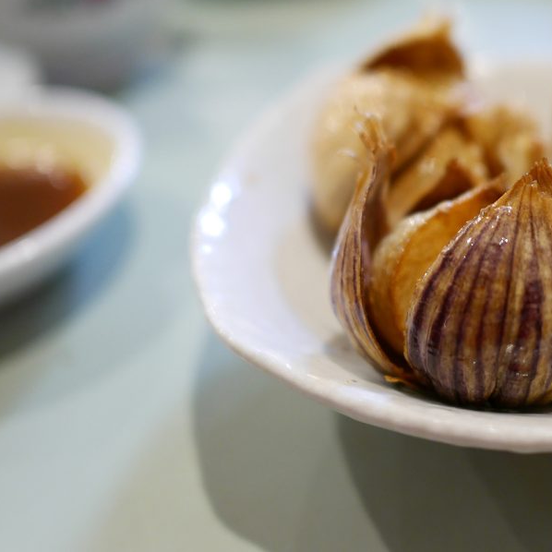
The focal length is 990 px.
- max dimension of the garlic clove at [360, 254]: 38 mm
- measured depth of the garlic clove at [360, 254]: 157 mm
- viewer distance to the purple striped garlic bulb at [489, 290]: 144 mm
